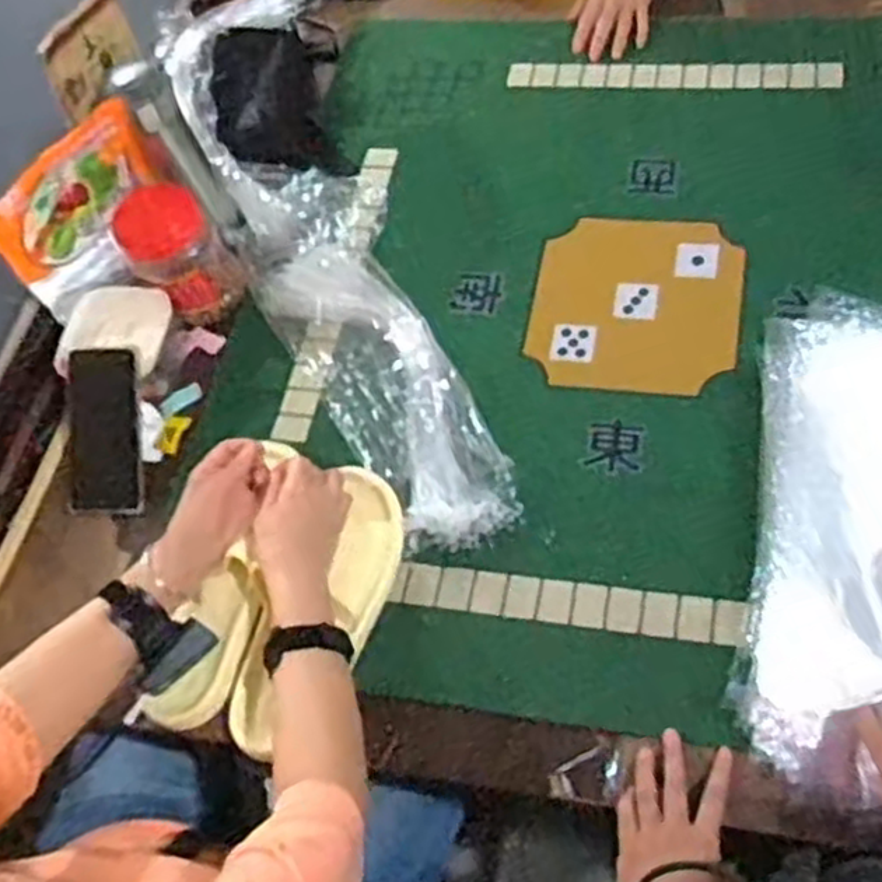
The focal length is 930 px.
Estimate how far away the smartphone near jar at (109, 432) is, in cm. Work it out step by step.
Endpoints: (101, 349), (109, 514)
Physical size ≈ 16.4 cm
Size in pixels = √((109 - 101)² + (514 - 349)²) = 165 px
Depth = focal length × physical size / size in pixels = 930 × 16.4 / 165 = 92.4 cm
